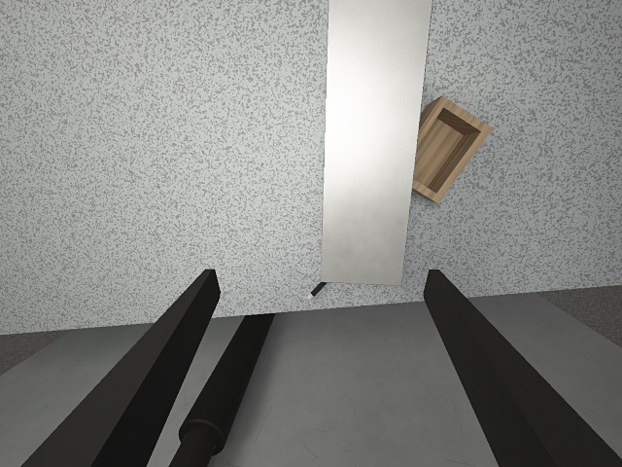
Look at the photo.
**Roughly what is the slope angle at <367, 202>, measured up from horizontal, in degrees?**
0

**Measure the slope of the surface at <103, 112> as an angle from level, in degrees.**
0

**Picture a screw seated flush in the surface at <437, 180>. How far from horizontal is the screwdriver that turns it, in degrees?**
2

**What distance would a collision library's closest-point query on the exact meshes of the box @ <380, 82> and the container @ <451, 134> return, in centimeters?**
0.6

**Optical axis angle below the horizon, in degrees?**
75

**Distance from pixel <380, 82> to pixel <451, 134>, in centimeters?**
20.0

